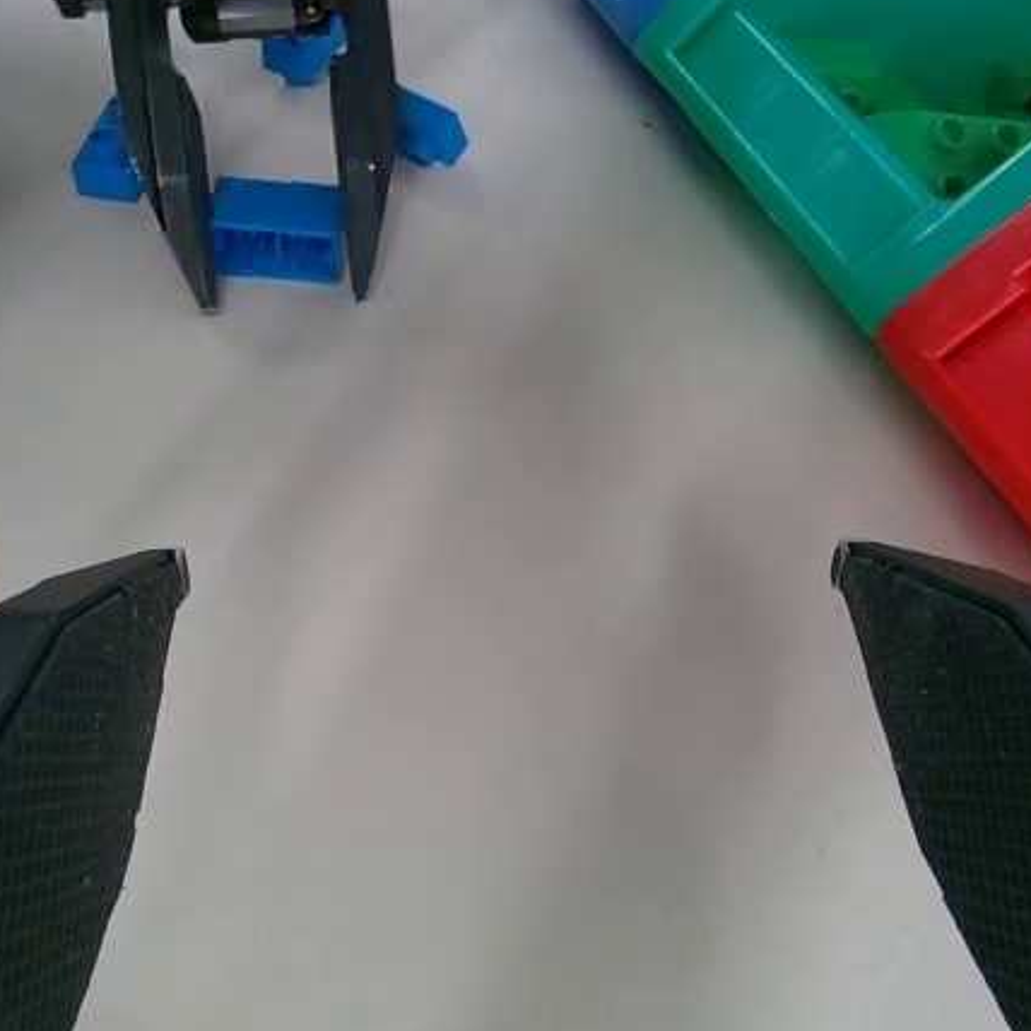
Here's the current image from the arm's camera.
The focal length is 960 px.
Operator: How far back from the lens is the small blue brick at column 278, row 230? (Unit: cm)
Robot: around 22.3 cm
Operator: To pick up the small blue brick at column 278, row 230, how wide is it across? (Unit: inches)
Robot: around 1.2 in
